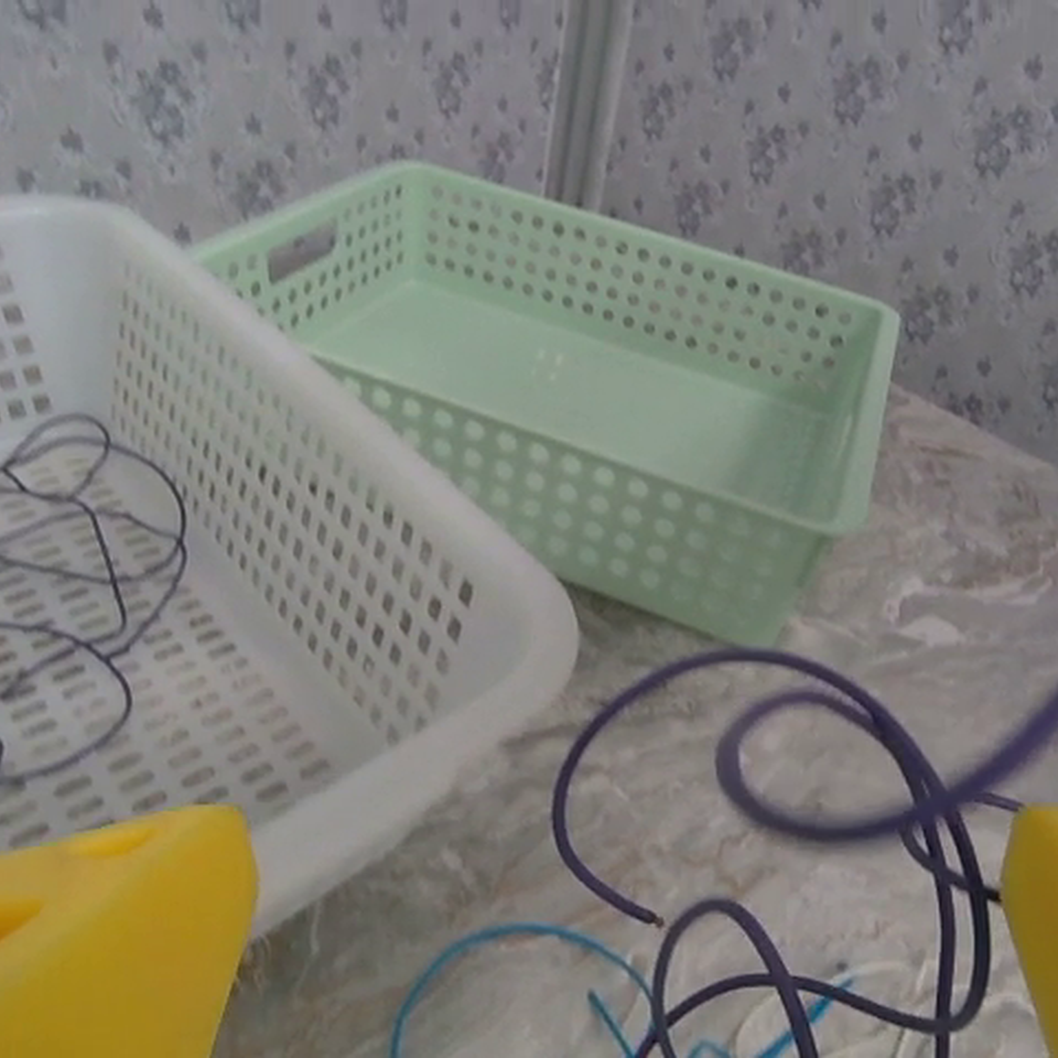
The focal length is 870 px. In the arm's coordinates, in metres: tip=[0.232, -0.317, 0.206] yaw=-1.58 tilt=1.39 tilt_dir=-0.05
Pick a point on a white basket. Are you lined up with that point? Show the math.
White basket: pixel (355, 638)
Going straight down, the gripper lands: below the image
Offset right in the image ≈ -0.068 m
Offset up in the image ≈ 0.165 m
Image right, in the arm's axes = (cos(yaw), sin(yaw)) = (cos(-1.58), sin(-1.58)) = (-0.009, -1.000)
Image up, in the arm's axes = (-sin(yaw), cos(yaw)) = (1.000, -0.009)
Move = offset right × image right + offset up × image up = -0.068 × (-0.009, -1.000) + 0.165 × (1.000, -0.009) = (0.166, 0.067) m
New position = tip + move = (0.232, -0.317) + (0.166, 0.067) = (0.398, -0.250) m
Distance to move = √(0.166² + 0.067²) = 0.179 m
Lined up (within 0.02 m)? 0.179 ≥ 0.02, so no
